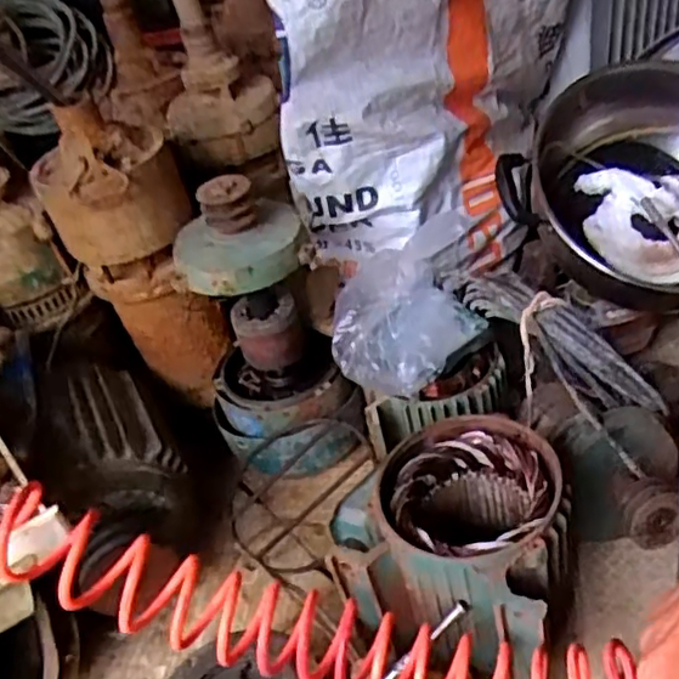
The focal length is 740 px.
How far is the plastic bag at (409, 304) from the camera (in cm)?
82.1
